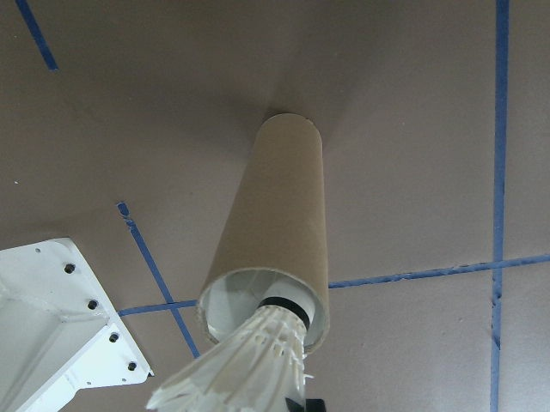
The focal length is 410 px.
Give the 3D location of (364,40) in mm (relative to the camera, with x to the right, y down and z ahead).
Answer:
(78, -149, 348)

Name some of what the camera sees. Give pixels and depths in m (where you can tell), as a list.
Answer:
- bucket (277,224): 0.222 m
- badminton ball (247,367)

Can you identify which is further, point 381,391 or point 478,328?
point 381,391

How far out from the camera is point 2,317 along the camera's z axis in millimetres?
516

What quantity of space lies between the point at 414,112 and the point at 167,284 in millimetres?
349

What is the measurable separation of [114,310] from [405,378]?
0.41 metres

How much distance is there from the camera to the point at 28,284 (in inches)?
20.50

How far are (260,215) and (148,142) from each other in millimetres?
232

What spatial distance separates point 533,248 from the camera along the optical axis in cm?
43.8

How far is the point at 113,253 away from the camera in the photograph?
0.49 meters

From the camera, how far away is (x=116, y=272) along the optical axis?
1.657ft

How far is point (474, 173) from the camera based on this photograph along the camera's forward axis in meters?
0.40

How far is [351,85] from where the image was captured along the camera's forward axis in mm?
368

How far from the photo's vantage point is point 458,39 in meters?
0.34

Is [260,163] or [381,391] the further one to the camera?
[381,391]

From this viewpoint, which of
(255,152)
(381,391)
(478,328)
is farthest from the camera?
(381,391)

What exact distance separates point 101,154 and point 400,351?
0.44m

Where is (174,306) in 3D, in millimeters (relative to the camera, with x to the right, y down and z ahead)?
(-130, 123, 526)
